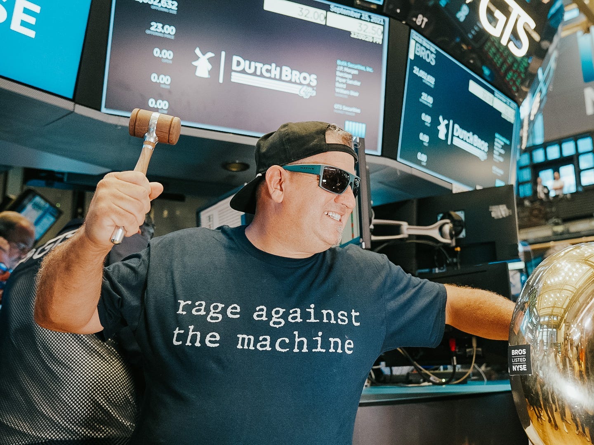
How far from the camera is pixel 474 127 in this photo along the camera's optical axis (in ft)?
12.1

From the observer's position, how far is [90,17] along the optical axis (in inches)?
89.9

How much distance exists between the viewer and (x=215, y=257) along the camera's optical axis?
1.50 meters

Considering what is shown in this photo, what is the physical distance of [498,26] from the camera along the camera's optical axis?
12.3ft

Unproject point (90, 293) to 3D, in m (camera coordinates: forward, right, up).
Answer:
(1.19, -0.48, -0.16)

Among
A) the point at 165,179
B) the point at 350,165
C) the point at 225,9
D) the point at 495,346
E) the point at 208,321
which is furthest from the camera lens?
the point at 165,179

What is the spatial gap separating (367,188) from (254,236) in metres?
0.78

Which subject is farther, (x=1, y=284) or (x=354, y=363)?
(x=1, y=284)

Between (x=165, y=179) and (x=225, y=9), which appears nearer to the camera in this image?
(x=225, y=9)

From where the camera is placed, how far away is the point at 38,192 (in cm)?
332

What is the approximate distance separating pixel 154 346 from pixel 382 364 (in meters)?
1.52

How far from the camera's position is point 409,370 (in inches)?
119

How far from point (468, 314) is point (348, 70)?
1804 mm

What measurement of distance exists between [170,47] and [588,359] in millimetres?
2204

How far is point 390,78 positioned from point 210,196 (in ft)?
4.44

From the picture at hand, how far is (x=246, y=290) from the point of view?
4.73 ft

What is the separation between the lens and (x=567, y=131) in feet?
42.6

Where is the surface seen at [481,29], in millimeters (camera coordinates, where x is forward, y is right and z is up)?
(3568, 1267, 1332)

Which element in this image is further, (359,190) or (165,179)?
(165,179)

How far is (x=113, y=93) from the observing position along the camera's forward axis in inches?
90.7

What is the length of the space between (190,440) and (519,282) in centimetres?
360

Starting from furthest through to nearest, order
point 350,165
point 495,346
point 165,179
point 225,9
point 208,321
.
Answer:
1. point 165,179
2. point 225,9
3. point 495,346
4. point 350,165
5. point 208,321

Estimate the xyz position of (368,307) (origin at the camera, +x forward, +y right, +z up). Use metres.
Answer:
(1.51, 0.21, -0.25)
